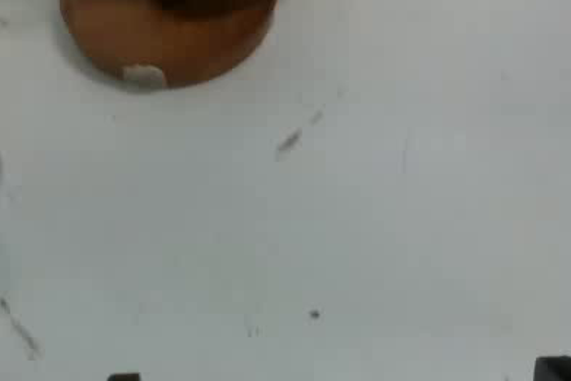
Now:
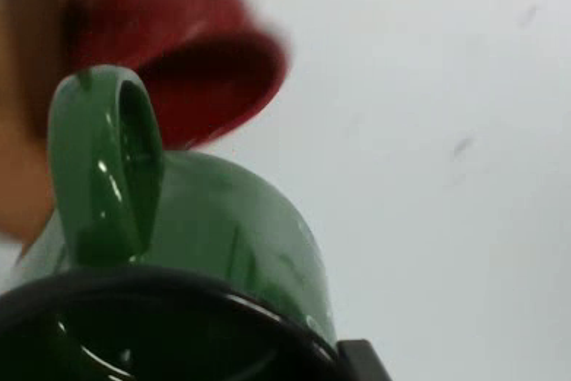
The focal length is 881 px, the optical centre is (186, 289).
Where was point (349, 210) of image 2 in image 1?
[412, 12]
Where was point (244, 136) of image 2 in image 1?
out of view
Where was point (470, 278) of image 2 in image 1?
[523, 29]
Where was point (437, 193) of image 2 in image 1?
out of view
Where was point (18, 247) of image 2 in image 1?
[170, 91]
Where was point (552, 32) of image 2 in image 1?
out of view
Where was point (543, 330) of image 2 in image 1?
out of view
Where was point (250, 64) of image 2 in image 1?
out of view
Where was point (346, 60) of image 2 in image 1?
out of view
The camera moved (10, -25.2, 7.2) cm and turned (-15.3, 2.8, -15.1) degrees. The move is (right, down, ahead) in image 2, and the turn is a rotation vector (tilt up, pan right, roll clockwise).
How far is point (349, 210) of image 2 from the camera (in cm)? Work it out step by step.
Same point in image 1: (412, 12)
Lens distortion: small
With the camera's turn undone = (412, 12) rotated by (15.3, -2.8, 15.1) degrees = (495, -193)
Parallax in y = -193 - 210 = -403 px
Pixels from centre = -193 - 289 = -482 px
Depth = (focal length · move down - pixels from centre · move ahead) / parallax = (881 · (-25.2) - (-482) · 7.2) / (-403) = (-22201.2 - (-3470.4)) / (-403) = -18730.8 / (-403) = 46.5 cm
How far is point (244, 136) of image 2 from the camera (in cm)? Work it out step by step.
Same point in image 1: out of view, so can't triangulate
Depth ≈ 47.1 cm
